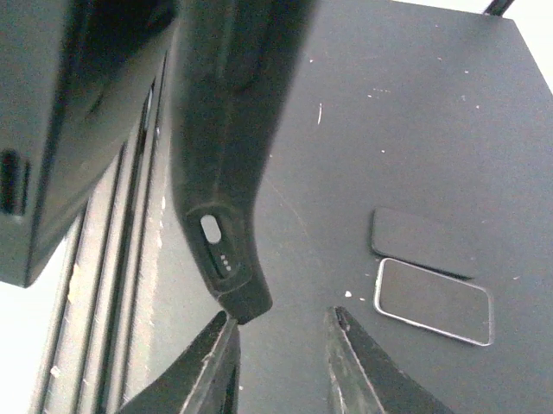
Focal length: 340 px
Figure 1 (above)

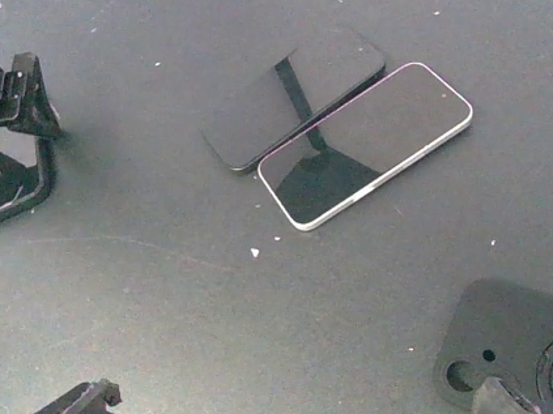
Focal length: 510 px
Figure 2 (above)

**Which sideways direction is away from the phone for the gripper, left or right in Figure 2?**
Left

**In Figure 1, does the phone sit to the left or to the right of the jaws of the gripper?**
Right

